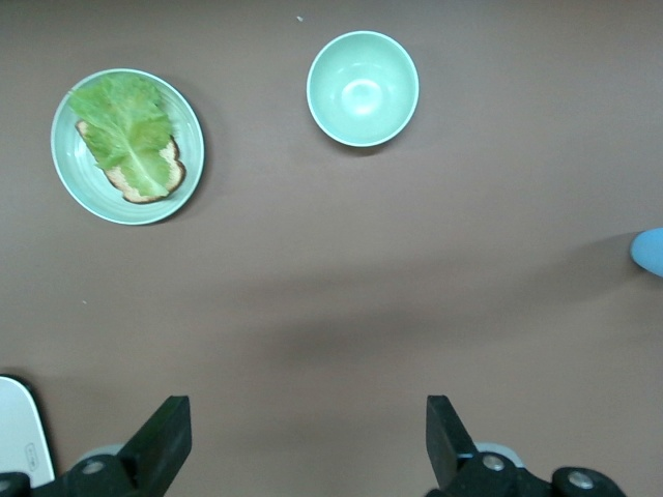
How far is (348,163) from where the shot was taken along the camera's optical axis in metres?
0.548

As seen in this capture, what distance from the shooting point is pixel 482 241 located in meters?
0.561

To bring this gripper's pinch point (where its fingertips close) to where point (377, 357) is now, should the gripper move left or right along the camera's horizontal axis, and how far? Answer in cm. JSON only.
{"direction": "right", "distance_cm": 7.3}

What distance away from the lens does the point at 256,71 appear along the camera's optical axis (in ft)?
1.746

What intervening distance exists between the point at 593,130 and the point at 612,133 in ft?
0.089

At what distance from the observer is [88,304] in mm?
577

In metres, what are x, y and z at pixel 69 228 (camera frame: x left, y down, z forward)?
(0.374, -0.035, 0.562)

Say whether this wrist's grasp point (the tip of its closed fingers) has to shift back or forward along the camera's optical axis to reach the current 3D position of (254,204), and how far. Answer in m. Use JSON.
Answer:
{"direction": "forward", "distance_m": 0.392}

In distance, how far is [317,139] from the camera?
21.42 inches

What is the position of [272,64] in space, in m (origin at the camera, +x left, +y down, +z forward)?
(0.082, -0.250, 0.531)

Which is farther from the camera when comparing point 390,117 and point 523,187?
point 523,187

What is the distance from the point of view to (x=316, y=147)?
54.6cm

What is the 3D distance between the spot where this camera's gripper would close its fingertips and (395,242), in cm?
41.6

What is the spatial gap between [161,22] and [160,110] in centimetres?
12.6

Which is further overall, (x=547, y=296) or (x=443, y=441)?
(x=547, y=296)

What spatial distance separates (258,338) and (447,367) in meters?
0.279

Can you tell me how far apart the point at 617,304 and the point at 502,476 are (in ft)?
1.969

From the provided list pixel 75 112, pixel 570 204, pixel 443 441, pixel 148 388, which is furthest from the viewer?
pixel 148 388

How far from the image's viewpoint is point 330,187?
1.813ft

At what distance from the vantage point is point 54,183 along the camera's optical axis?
553mm

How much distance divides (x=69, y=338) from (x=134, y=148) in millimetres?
300

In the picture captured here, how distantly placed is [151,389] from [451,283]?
46.8 centimetres

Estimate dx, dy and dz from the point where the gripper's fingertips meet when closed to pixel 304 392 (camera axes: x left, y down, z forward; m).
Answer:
(0.035, 0.145, 0.429)

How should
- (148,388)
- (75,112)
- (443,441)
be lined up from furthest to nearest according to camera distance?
(148,388)
(75,112)
(443,441)

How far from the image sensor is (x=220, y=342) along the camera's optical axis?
58.4 cm

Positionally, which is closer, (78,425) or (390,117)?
(390,117)

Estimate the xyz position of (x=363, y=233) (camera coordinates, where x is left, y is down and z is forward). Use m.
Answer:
(-0.039, -0.027, 0.561)
